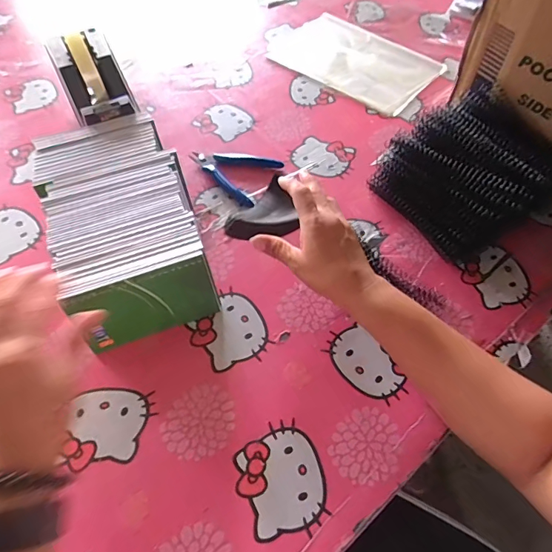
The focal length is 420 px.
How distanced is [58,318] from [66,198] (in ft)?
0.619

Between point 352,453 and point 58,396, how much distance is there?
0.245m

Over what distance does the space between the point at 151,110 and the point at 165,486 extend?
51.3 centimetres

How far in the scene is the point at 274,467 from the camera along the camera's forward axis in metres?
0.376

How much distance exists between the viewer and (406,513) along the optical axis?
0.527m

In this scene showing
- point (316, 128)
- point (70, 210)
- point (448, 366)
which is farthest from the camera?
point (316, 128)

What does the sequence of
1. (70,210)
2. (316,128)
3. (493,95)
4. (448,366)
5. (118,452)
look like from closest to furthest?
(448,366)
(118,452)
(70,210)
(493,95)
(316,128)

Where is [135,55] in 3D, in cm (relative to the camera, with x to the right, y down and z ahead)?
(-23.3, -36.8, 70.7)

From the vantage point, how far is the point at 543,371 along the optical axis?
1.292 m

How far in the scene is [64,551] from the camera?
349 mm

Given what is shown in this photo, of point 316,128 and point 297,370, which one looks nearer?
point 297,370

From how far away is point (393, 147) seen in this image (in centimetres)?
49.8

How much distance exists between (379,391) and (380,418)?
0.025 metres

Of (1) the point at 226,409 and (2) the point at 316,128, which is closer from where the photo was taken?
(1) the point at 226,409

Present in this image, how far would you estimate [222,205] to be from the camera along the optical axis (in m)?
0.533

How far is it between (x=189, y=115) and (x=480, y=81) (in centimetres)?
40.7

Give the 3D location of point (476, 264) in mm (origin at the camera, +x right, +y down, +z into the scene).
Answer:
(235, -14, 476)

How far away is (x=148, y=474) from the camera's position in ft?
1.237

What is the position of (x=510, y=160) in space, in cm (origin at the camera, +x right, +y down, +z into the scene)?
(25.6, -12.6, 43.9)

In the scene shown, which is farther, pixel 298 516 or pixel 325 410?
pixel 325 410

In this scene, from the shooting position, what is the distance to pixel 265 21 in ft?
2.494

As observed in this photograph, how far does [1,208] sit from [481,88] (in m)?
0.618

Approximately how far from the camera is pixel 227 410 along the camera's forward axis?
1.321ft
